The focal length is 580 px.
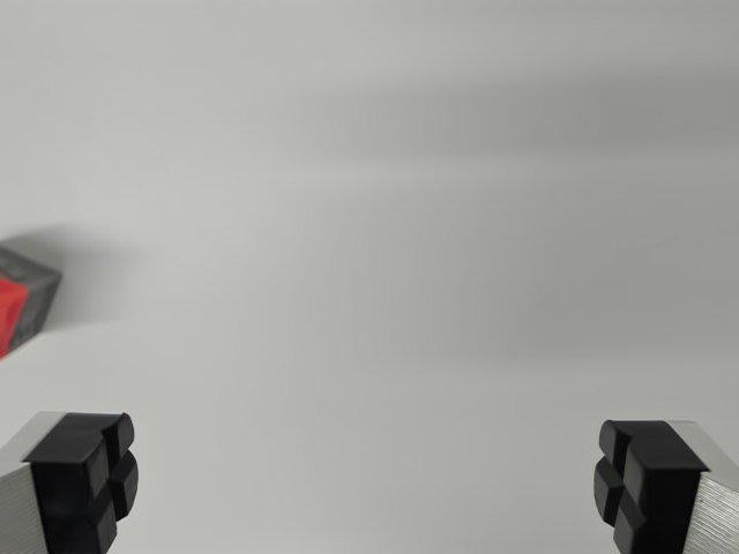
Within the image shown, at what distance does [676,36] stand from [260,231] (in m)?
0.325

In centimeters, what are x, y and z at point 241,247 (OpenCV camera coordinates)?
(-10.2, -2.3, 43.6)

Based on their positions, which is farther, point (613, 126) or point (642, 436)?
point (613, 126)

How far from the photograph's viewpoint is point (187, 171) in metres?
0.423

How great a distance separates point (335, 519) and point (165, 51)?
38.4 centimetres

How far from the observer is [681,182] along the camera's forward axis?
43.4 centimetres

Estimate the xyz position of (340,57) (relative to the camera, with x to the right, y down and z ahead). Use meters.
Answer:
(-0.027, -0.154, 0.408)

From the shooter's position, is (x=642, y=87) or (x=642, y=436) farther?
(x=642, y=87)

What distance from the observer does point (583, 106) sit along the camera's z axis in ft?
1.378

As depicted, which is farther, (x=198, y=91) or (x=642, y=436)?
(x=198, y=91)

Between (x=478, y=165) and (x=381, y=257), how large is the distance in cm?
9.8

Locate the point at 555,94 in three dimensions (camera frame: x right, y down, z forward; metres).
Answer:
(0.126, -0.131, 0.417)

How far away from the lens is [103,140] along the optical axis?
16.38 inches

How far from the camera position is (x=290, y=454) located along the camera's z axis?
476mm

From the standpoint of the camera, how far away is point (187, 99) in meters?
0.411

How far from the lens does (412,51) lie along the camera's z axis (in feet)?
1.338

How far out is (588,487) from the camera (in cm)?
48.9

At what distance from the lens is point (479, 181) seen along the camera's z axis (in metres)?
0.430

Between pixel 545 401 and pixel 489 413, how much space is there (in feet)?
0.152

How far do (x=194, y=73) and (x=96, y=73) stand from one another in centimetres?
6.7

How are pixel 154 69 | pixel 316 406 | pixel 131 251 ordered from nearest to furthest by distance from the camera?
pixel 154 69 → pixel 131 251 → pixel 316 406

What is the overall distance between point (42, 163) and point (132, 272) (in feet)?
0.320

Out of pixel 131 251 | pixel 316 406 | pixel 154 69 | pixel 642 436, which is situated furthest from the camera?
pixel 316 406
